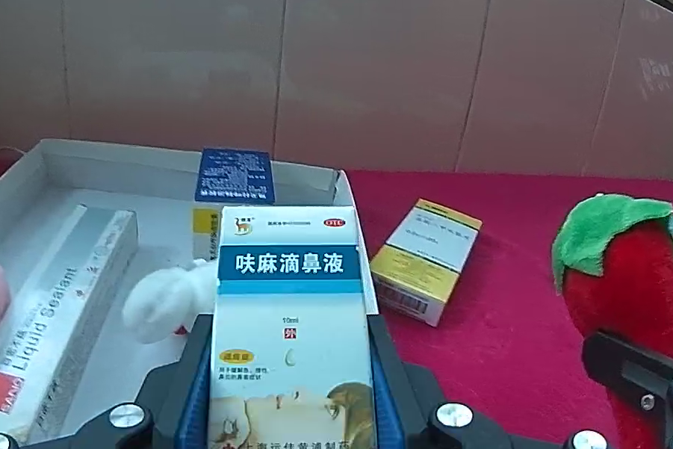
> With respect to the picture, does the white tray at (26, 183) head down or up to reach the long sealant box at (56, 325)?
Down.
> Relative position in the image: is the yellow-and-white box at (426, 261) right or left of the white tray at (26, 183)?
Right.
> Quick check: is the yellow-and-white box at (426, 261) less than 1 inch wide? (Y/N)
N.
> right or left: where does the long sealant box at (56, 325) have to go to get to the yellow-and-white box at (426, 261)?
Right.
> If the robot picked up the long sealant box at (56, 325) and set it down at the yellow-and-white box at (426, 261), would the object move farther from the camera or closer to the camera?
Farther.
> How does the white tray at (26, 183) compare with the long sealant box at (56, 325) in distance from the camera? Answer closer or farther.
Farther.
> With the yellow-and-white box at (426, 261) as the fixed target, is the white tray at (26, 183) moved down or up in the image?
Down.
